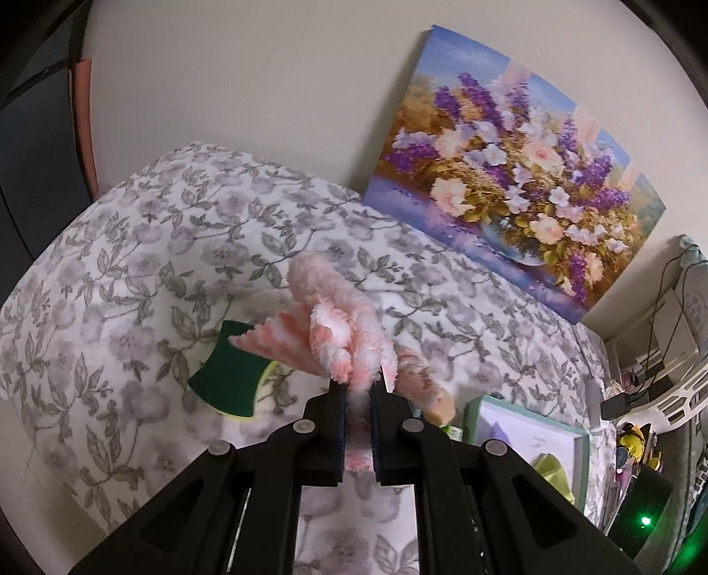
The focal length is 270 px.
> Find the distance between the floral bedspread near (133, 274) and the camera.
Approximately 293 mm.
> Estimate depth: the point at (194, 317).
That's 294 mm.
> Between the green-and-yellow sponge near (230, 376) and the floral bedspread near (133, 274), what's the distance?
approx 230 mm
> I want to know how far the point at (552, 366) is from the camera.
It's about 410 mm away.
> Taking 330 mm as the threshold, is the green-and-yellow sponge near (230, 376) beyond it from the camera? (yes/no)
No
> depth from camera for the point at (492, 347)
Close to 396 mm.
> Does the point at (539, 426) appear deeper in the image than the point at (312, 462)? (yes/no)
Yes
> Give the depth of the point at (490, 428) relative to the camera.
About 310 mm from the camera.
